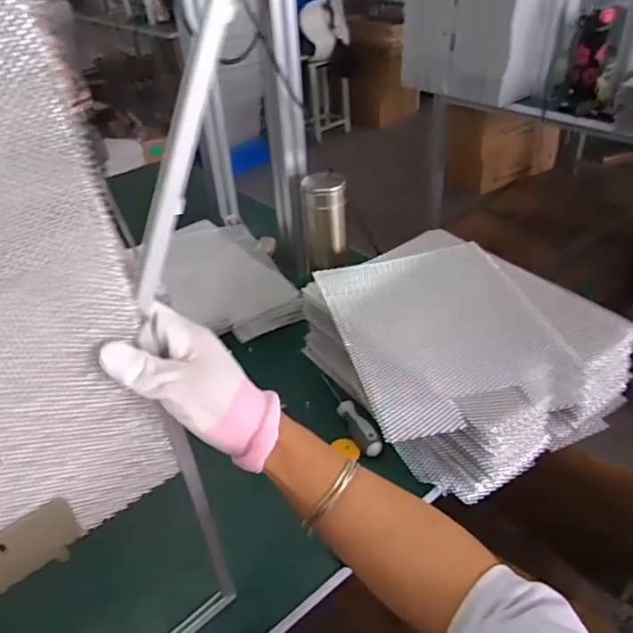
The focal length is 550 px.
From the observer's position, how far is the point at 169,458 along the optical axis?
1.328ft

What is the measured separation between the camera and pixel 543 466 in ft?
2.619

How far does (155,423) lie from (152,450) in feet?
0.075

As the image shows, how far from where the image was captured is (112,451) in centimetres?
37.5

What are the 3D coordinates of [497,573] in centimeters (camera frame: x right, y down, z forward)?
(11.9, 16.8, 36.0)

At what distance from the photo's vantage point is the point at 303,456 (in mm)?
372

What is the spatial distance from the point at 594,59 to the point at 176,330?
178.1 cm

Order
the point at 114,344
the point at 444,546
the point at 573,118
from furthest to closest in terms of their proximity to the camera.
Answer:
the point at 573,118 > the point at 444,546 > the point at 114,344

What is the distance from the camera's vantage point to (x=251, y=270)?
0.892 meters

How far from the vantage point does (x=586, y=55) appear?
1.645 m

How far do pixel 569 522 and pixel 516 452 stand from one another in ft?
1.006

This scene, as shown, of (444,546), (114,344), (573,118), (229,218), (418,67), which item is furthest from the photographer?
(418,67)

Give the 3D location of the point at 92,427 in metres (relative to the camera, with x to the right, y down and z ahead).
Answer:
(-0.145, 0.072, 0.356)

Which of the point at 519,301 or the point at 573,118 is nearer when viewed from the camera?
the point at 519,301

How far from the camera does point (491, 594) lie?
0.351 m

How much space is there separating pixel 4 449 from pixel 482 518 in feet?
2.617

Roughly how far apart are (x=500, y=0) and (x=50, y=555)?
5.622ft

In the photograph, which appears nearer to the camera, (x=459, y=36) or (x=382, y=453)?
(x=382, y=453)

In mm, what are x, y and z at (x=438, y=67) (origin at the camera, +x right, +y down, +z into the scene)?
(397, -813, 1795)

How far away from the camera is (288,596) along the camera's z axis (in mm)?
571

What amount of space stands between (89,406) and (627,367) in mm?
607

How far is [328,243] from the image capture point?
0.881 meters

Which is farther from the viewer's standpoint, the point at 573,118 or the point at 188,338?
the point at 573,118
